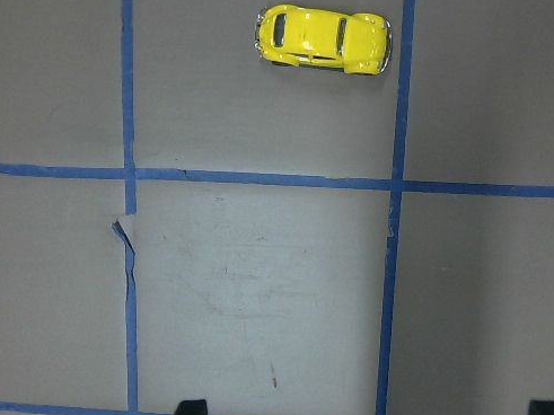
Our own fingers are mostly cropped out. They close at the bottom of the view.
Question: How far ahead of your fingertips is the yellow beetle car at 296,36, counting only the way the gripper faces, in mm? Leave out the unit.
Answer: 278

Question: Compute the lateral displacement of the yellow beetle car at 296,36 from the center of the fingertips. In mm, please. Leave out the unit. Use signs: + is right.
Answer: -35

Question: To get the yellow beetle car at 296,36 straight ahead of the gripper, up or down in its camera view?
Answer: up

